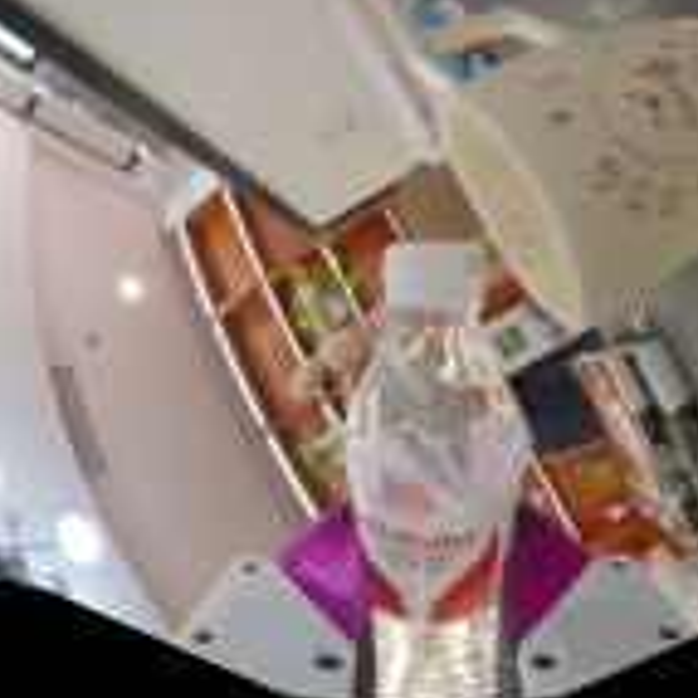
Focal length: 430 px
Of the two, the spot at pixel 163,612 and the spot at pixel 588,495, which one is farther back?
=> The spot at pixel 588,495.
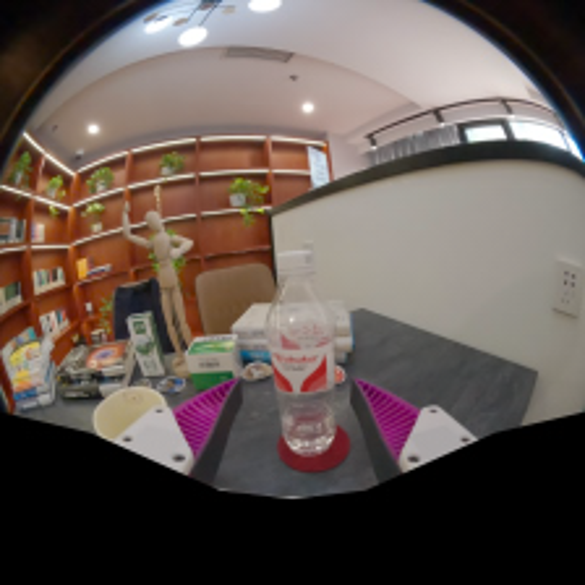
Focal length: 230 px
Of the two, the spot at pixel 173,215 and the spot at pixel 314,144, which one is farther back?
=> The spot at pixel 314,144.
